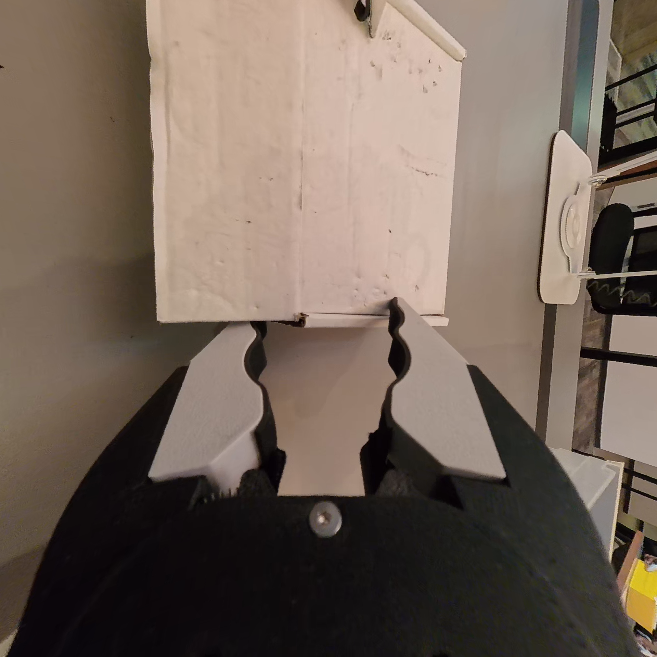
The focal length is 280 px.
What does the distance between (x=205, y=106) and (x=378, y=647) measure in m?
0.14

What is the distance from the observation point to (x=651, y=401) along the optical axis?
3.16m

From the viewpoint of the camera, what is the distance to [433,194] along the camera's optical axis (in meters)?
0.16

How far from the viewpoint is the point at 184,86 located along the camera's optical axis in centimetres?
9.0

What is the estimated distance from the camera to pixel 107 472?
2.36 inches

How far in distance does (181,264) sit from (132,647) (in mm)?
90

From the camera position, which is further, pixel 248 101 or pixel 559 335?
pixel 559 335

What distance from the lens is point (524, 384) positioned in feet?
1.24

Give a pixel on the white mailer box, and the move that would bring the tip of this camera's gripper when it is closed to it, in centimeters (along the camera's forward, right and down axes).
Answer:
(302,170), offset (-4.0, -1.1, -4.9)

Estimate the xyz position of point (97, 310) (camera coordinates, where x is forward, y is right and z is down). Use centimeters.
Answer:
(11.8, -9.9, -0.8)

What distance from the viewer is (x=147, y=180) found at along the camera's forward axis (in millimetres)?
124

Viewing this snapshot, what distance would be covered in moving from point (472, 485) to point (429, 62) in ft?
0.63

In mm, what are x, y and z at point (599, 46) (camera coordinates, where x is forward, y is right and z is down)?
(417, 410, -427)

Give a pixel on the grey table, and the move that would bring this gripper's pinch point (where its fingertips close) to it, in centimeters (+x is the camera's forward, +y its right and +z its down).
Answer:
[71, 213], offset (-4.2, -10.4, -3.1)

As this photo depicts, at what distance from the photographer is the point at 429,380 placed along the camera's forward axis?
8.5cm

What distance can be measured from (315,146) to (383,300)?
0.252 ft

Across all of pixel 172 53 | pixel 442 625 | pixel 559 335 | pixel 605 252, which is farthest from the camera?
pixel 605 252

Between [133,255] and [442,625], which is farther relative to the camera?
[133,255]

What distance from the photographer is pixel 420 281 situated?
15.8cm
